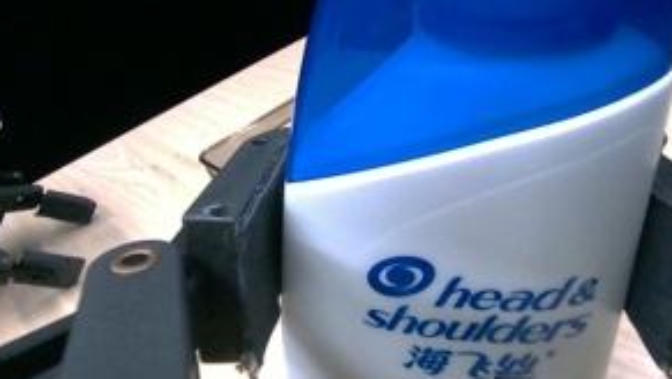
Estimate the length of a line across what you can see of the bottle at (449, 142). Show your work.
True size ≈ 5.2 cm
Endpoints: (294, 121), (654, 170)
Size in the image = √((654 - 294)² + (170 - 121)²) = 363 px
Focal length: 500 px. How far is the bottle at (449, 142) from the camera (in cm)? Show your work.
Distance from the camera = focal length · true size / size in the image = 500 · 5.2 / 363 = 7.2 cm
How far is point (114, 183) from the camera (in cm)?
49.5
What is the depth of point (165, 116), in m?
0.603
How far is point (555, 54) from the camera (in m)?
0.063
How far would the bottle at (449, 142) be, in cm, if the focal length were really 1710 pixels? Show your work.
Distance from the camera = focal length · true size / size in the image = 1710 · 5.2 / 363 = 24.5 cm
